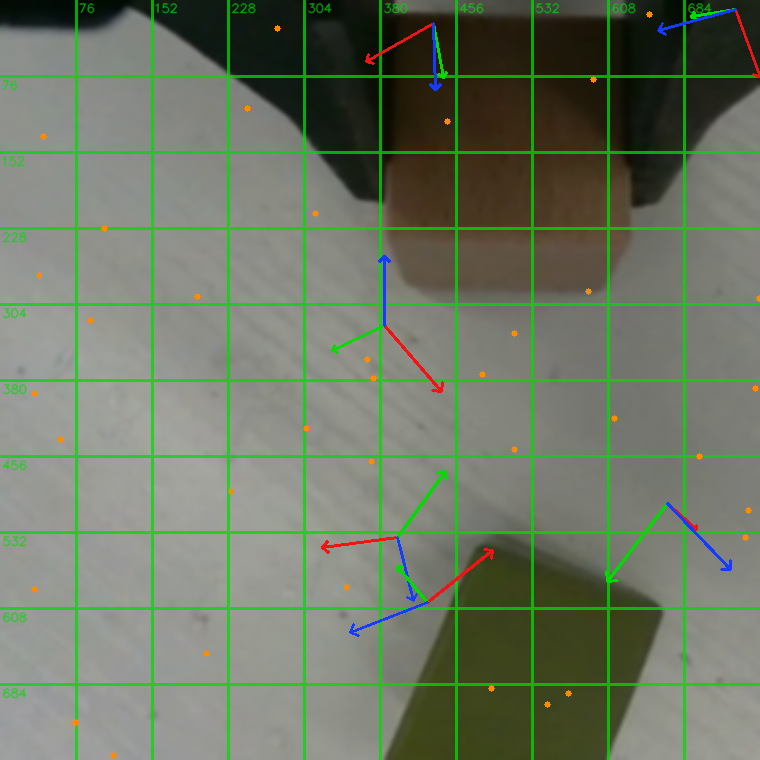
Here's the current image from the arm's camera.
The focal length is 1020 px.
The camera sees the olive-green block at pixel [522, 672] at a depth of thirteen centimetres.
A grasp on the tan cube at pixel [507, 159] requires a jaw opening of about three centimetres.
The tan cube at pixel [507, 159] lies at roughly thirteen centimetres from the camera.
